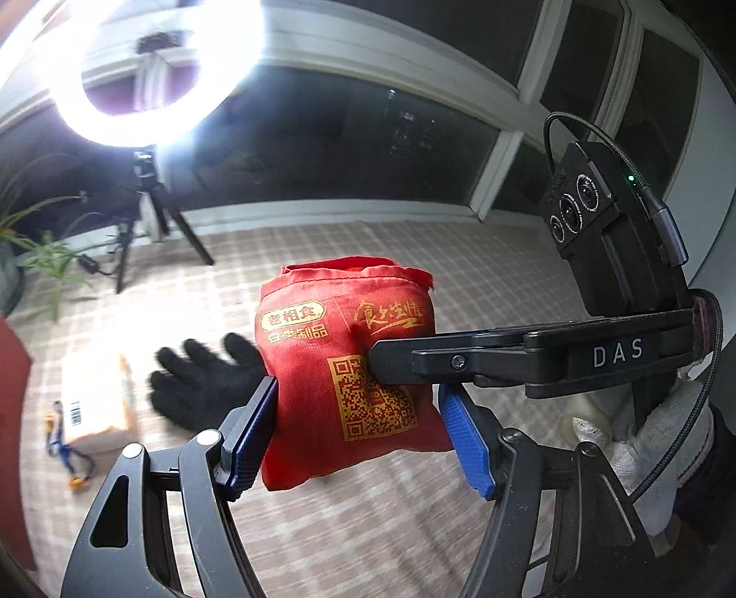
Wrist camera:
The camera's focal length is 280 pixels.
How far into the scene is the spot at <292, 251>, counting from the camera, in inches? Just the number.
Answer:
18.9
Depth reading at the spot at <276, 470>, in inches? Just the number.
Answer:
4.0
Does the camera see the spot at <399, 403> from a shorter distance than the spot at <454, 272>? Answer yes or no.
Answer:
Yes
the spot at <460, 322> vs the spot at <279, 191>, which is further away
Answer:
spot at <279, 191>
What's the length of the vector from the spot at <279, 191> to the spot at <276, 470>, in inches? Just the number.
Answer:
21.6
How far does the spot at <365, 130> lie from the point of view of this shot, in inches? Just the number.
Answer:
20.5
